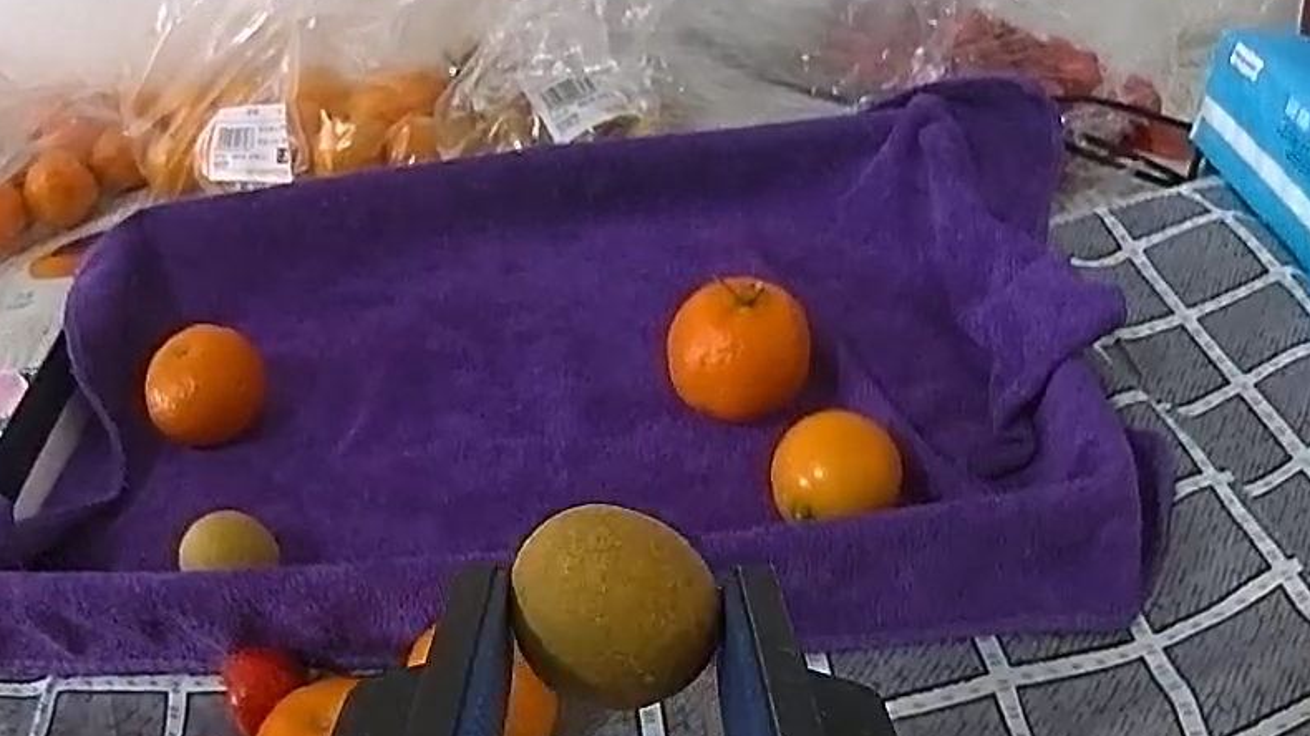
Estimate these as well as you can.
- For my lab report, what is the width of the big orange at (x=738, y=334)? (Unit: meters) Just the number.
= 0.041
